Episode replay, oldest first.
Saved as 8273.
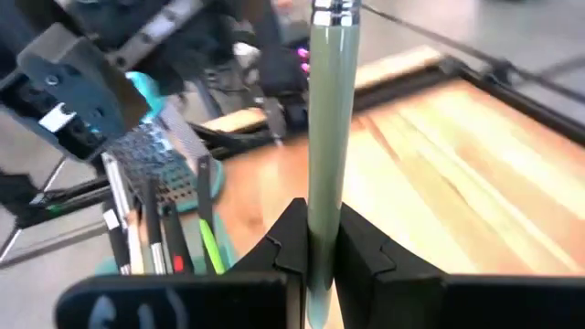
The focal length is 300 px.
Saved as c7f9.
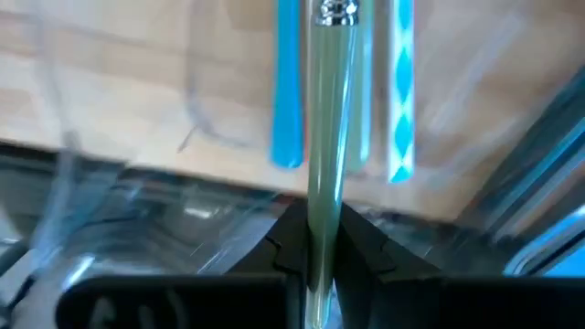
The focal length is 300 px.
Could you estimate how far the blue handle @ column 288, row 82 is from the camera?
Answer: 15.7 cm from the camera.
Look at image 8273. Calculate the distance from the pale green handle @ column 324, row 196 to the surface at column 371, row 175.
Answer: roughly 43.8 cm
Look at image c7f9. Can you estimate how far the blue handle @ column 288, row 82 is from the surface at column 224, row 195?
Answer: Around 10.7 cm, point to point.
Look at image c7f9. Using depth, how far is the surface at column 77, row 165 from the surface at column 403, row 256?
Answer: They're about 24.0 cm apart.
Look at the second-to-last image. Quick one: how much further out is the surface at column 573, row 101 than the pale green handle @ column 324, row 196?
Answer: Around 159.2 cm, I think.
